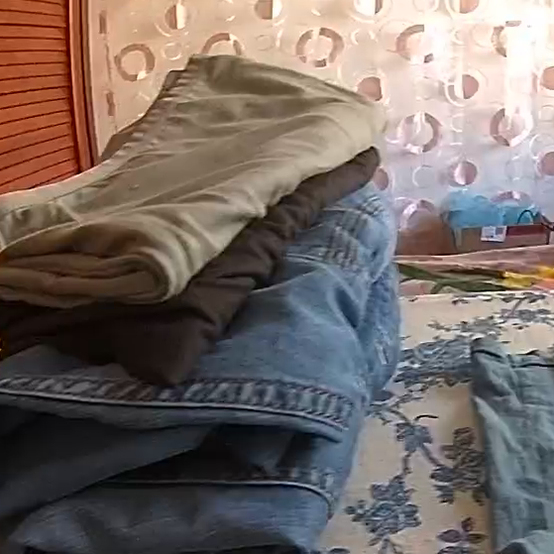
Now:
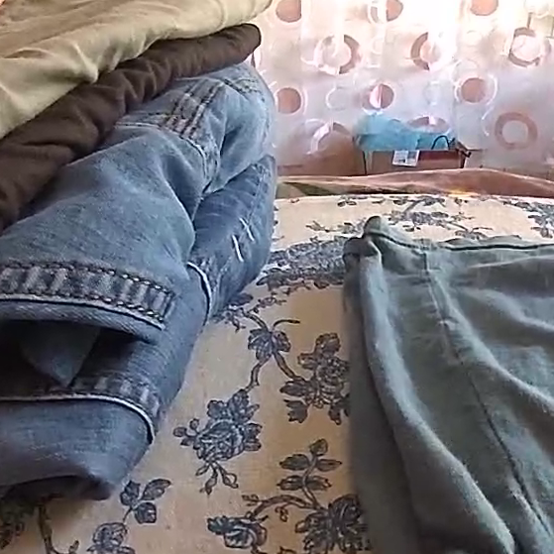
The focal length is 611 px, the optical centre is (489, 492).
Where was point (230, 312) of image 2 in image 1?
[376, 408]
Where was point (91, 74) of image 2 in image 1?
[261, 212]
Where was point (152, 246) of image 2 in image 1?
[335, 366]
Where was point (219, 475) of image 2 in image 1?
[388, 546]
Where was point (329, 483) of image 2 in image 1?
[478, 552]
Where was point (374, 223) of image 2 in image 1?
[489, 323]
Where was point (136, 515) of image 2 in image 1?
out of view
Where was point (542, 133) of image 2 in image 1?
out of view
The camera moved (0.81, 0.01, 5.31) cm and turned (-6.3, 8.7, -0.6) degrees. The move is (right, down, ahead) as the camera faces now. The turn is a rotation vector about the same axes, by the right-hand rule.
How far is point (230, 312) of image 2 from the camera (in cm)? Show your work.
Same point in image 1: (376, 408)
Lens distortion: too large to triangulate
Estimated depth ≈ 24.4 cm
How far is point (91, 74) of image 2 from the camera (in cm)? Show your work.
Same point in image 1: (261, 212)
Lens distortion: too large to triangulate
Estimated depth ≈ 12.7 cm
